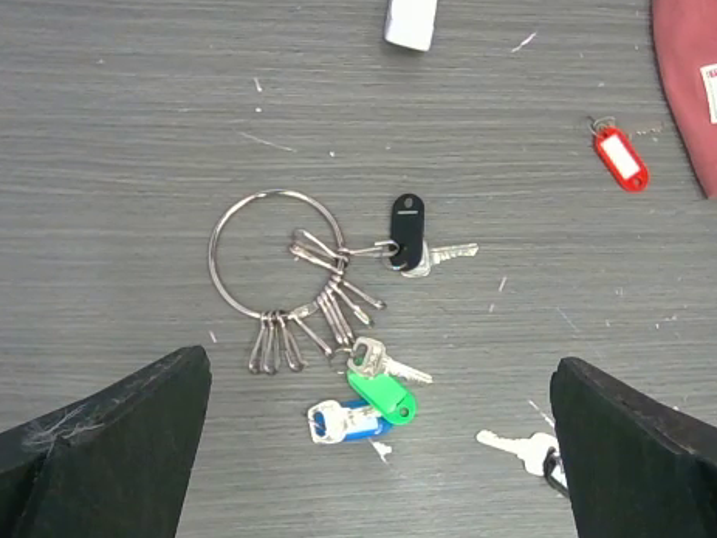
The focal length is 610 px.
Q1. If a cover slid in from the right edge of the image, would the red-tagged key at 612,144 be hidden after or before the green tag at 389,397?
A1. Before.

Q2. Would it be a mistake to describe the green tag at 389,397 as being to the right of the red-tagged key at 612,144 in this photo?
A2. Yes.

